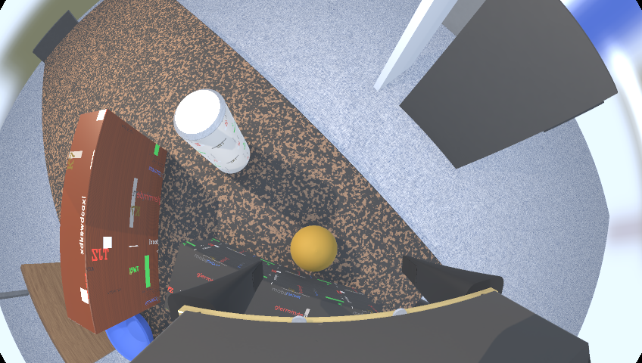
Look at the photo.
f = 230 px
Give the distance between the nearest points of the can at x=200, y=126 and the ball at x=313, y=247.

113 mm

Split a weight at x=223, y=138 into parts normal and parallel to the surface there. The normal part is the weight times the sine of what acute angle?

0 degrees

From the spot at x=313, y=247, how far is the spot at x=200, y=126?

166 mm

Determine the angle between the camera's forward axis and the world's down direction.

13 degrees

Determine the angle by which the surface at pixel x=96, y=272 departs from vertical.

0 degrees

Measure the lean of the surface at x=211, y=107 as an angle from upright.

90 degrees

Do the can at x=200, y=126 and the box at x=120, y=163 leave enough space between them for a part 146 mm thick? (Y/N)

N

